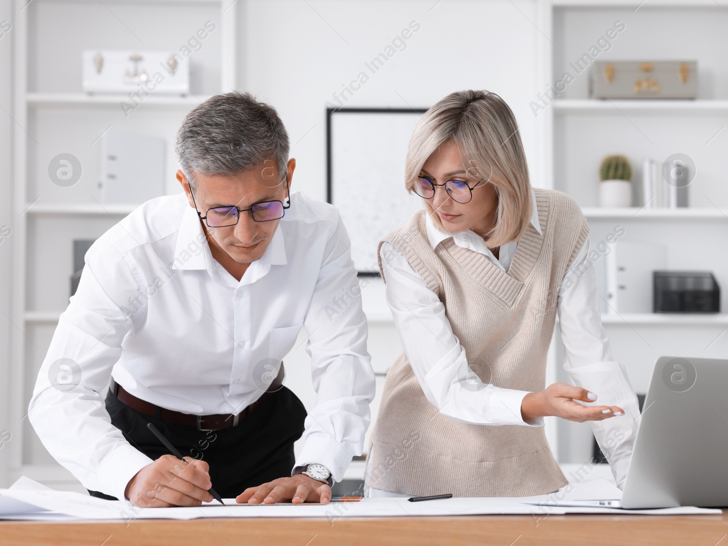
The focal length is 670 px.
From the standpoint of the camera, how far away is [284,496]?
112 centimetres

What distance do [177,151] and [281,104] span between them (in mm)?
2007

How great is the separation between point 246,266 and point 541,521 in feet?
2.96

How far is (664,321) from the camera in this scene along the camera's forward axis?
3.10 meters

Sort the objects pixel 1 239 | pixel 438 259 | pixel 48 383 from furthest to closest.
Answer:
pixel 1 239 → pixel 438 259 → pixel 48 383

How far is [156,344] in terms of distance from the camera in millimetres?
1444

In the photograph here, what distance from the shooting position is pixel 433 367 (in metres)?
1.34

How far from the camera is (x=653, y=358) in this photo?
3250 mm

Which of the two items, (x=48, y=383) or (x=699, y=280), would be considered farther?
(x=699, y=280)

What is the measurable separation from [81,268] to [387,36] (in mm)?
1821

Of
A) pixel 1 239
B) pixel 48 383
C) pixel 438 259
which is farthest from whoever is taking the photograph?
pixel 1 239

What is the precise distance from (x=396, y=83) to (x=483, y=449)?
225cm

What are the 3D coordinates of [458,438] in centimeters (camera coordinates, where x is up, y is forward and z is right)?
(-36, 145, 20)

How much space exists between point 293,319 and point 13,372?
2175mm

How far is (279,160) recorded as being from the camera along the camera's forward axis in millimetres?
1336

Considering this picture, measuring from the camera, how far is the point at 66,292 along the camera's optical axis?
10.6ft

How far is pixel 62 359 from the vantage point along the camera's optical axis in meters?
1.26

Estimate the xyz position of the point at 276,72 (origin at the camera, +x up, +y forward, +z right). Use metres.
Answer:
(0.97, 3.26, -0.42)

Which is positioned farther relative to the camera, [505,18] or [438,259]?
[505,18]

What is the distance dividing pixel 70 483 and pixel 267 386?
6.44 ft

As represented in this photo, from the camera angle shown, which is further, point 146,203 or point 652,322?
point 652,322

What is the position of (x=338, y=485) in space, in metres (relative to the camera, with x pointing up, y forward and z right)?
(-0.91, 2.88, -0.11)

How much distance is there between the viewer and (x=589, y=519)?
2.69 ft
